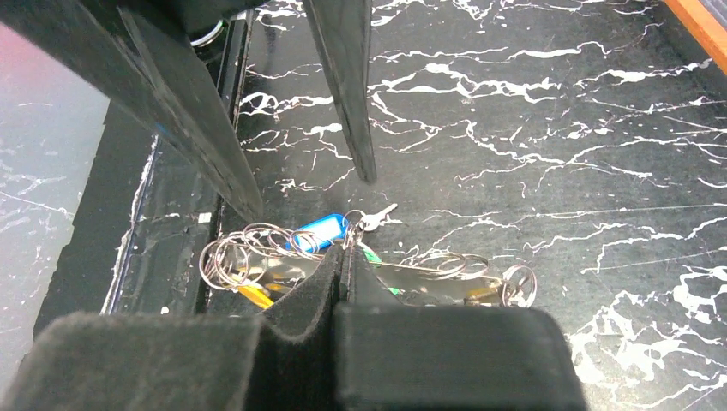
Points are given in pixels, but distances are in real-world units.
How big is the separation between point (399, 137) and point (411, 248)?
0.323 feet

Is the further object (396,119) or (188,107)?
(396,119)

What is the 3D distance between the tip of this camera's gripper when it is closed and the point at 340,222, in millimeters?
125

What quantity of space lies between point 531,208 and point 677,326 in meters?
0.11

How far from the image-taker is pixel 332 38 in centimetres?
10.0

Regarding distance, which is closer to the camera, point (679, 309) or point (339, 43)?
point (339, 43)

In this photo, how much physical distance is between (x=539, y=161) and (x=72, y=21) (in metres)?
0.29

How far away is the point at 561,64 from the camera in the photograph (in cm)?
32.8

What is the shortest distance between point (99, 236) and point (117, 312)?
0.07 metres

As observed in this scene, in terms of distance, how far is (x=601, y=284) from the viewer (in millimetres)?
241

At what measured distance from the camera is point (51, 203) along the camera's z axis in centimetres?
31.4

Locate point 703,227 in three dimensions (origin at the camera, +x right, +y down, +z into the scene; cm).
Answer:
(23.2, 1.2, 25.1)

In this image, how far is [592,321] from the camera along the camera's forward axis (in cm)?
23.1

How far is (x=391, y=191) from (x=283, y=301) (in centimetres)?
20.6

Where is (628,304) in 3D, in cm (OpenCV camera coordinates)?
(16.8, 6.0, 23.3)

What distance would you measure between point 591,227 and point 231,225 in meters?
0.27

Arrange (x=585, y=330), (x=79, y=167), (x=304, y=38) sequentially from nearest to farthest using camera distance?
1. (x=585, y=330)
2. (x=79, y=167)
3. (x=304, y=38)

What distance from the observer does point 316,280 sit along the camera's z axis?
10.2cm

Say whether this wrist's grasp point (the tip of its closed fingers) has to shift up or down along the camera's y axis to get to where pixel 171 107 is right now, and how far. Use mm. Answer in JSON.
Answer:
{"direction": "up", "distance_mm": 46}

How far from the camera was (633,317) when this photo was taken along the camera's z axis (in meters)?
0.23

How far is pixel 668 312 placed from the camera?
0.752ft

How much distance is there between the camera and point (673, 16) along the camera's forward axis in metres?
0.34

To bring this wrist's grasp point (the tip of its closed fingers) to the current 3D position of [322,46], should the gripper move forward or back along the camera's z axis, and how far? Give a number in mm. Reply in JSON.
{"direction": "back", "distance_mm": 49}

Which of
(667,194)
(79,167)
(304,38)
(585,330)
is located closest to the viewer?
(585,330)

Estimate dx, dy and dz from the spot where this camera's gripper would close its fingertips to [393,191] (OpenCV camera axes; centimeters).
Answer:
(3.0, -3.1, 13.8)

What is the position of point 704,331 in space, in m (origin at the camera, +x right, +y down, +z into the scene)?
(0.206, 0.074, 0.222)
